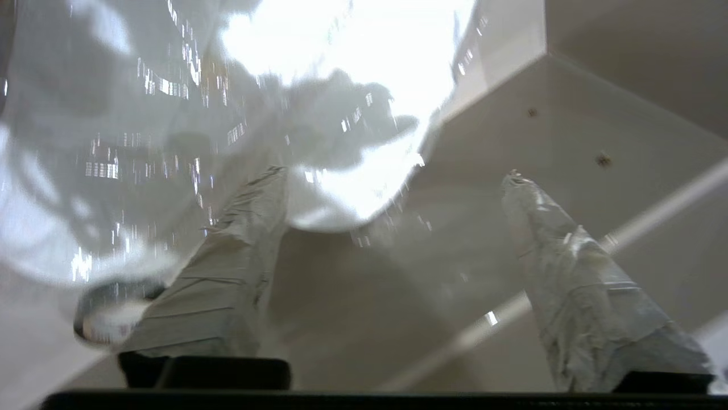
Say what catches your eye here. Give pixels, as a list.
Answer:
- slippers [319, 113]

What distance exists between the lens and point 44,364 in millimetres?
290
